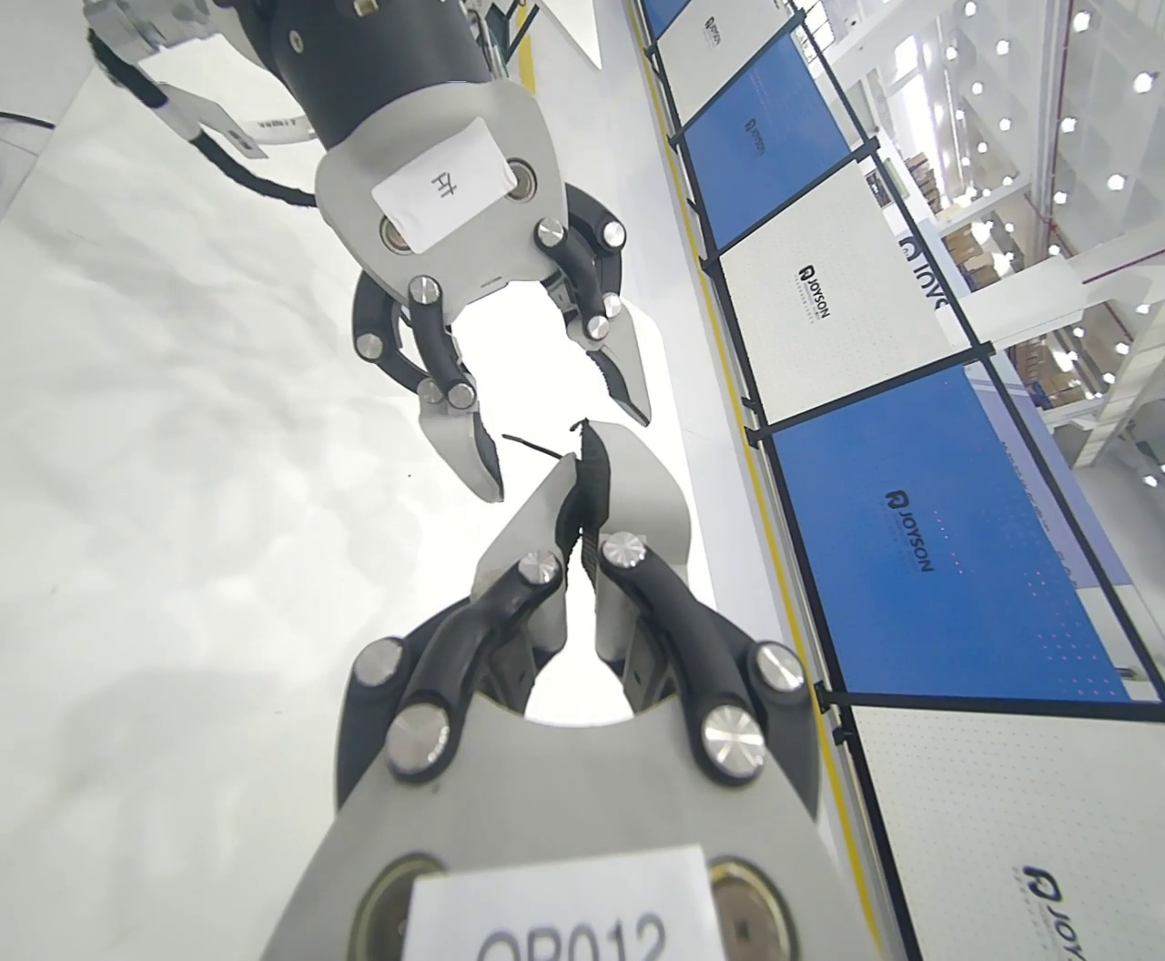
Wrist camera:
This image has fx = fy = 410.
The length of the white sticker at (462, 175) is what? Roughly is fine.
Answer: about 4 cm
